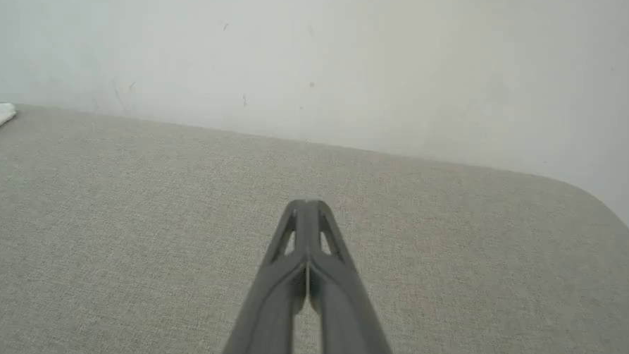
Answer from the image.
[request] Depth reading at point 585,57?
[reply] about 504 mm
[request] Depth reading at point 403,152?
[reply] about 641 mm
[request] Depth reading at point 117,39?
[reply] about 604 mm
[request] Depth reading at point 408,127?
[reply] about 613 mm
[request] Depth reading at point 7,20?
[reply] about 614 mm
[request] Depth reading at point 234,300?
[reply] about 265 mm
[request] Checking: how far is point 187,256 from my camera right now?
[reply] about 293 mm
